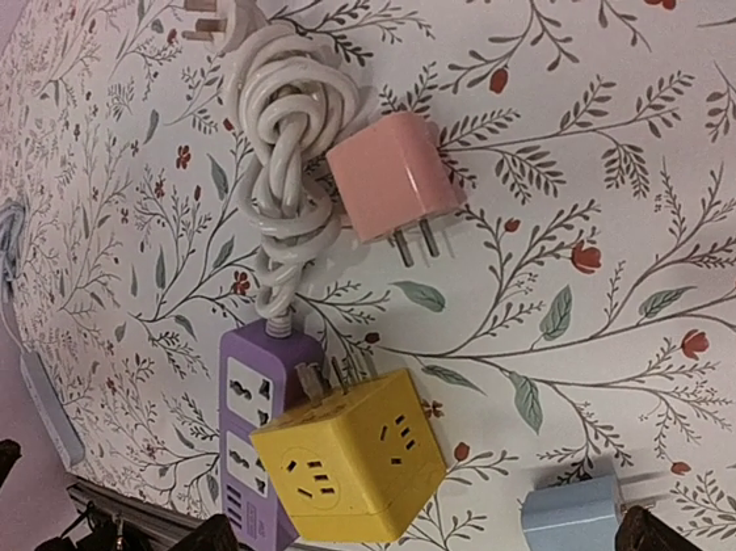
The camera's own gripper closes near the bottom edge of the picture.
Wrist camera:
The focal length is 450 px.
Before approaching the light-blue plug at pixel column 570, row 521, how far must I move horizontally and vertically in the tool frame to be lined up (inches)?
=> To line the gripper up with the light-blue plug at pixel column 570, row 521 in its own frame, it should move 2.4 in right and 2.4 in down.
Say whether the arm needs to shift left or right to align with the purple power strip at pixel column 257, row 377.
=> Easy: left.
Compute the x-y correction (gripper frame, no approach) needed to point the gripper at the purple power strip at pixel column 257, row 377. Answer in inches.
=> Move the gripper 3.3 in left and 1.3 in down.
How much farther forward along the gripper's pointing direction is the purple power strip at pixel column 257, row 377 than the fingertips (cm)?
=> The purple power strip at pixel column 257, row 377: 11.9 cm.
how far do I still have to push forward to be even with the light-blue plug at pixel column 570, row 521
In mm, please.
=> I'd say 51 mm.
